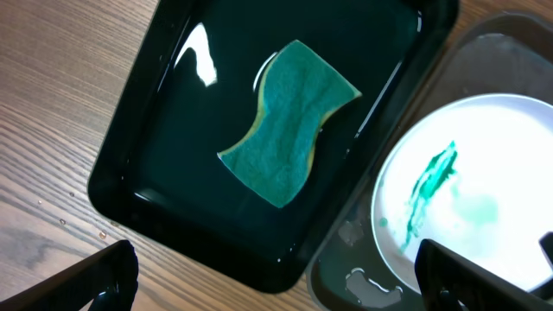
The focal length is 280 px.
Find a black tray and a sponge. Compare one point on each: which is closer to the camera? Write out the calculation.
Black tray: pixel (164, 188), depth ≈ 25.9 cm
Sponge: pixel (306, 91), depth ≈ 20.9 cm
Compare the depths: 20.9 < 25.9
Answer: sponge
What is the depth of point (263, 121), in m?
0.215
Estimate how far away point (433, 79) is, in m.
0.230
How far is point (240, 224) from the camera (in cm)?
26.3
